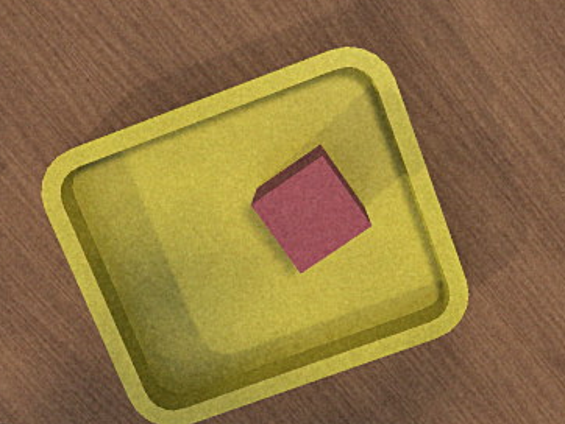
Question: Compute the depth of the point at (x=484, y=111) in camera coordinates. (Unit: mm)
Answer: That's 260 mm.

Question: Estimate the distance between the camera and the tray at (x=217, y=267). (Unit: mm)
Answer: Close to 274 mm.

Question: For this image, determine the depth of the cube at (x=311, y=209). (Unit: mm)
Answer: Close to 237 mm.

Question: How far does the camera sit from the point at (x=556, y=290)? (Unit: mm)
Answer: The depth is 275 mm.

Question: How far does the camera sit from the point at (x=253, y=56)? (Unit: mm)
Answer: It's roughly 258 mm from the lens.

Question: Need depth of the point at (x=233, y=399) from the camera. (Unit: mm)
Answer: Roughly 271 mm.

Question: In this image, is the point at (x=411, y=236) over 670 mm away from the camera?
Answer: Nope.

